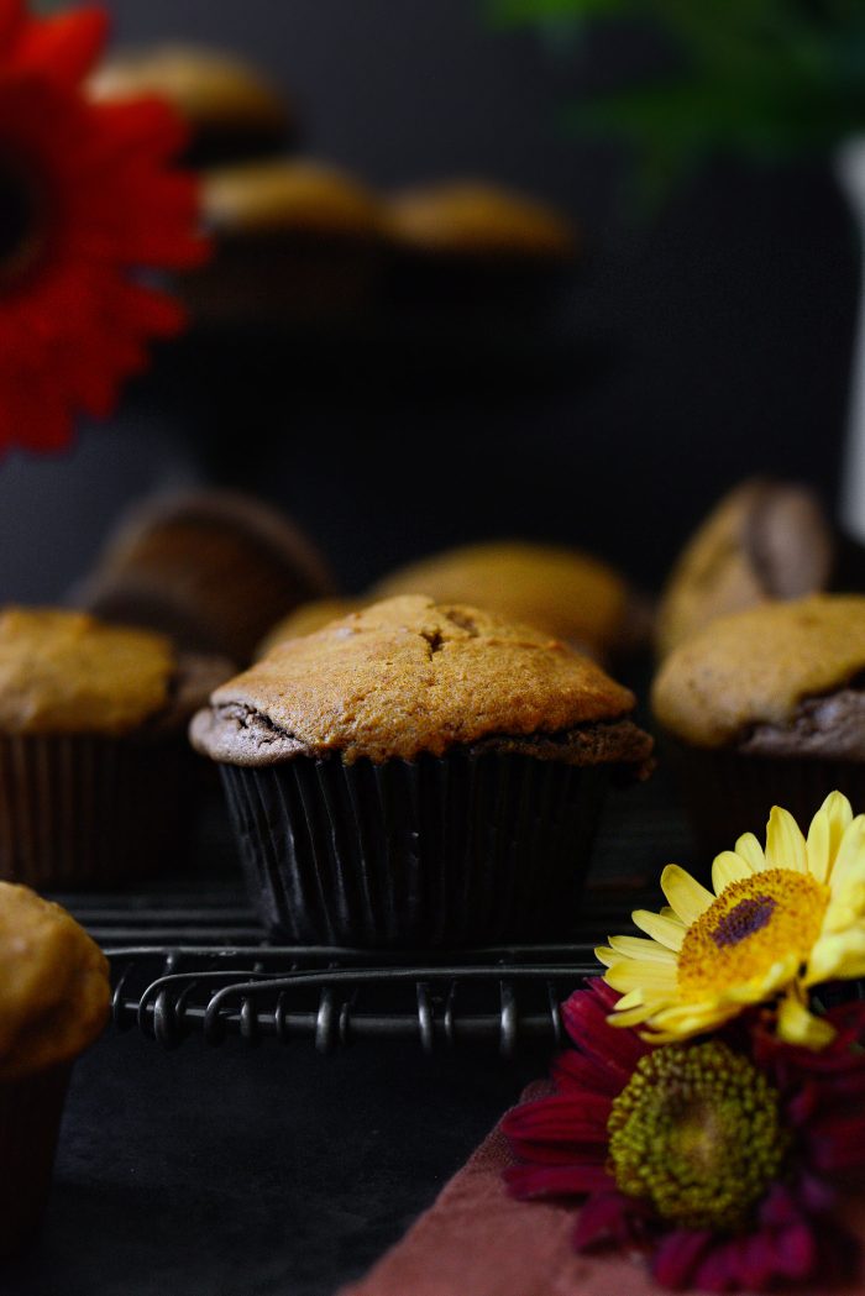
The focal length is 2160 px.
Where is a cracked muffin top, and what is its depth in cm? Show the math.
Position in the image: (420, 692)
Edge pixels: (199, 712), (627, 692)
Span in the image = sqrt((627 - 199)^2 + (712 - 692)^2) = 428 px
Physical span ≈ 7.2 cm
Depth = focal length * physical span / span in the image = 2160 * 7.2 / 428 = 36.3 cm
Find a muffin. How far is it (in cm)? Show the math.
Position in the image: (420, 775)
Edge pixels: (226, 787), (646, 764)
Span in the image = sqrt((646 - 226)^2 + (787 - 764)^2) = 421 px
Physical span ≈ 7.1 cm
Depth = focal length * physical span / span in the image = 2160 * 7.1 / 421 = 36.4 cm
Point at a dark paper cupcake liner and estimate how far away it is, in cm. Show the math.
Position in the image: (415, 848)
Edge pixels: (241, 848), (588, 848)
Span in the image = 588 - 241 = 347 px
Physical span ≈ 5.9 cm
Depth = focal length * physical span / span in the image = 2160 * 5.9 / 347 = 36.7 cm
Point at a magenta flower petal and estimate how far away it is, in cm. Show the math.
Position in the image: (560, 1121)
Edge pixels: (502, 1126), (608, 1117)
Span in the image = sqrt((608 - 502)^2 + (1126 - 1117)^2) = 106 px
Physical span ≈ 1.5 cm
Depth = focal length * physical span / span in the image = 2160 * 1.5 / 106 = 30.6 cm
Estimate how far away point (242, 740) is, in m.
0.366
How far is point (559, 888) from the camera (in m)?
0.373
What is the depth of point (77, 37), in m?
0.415
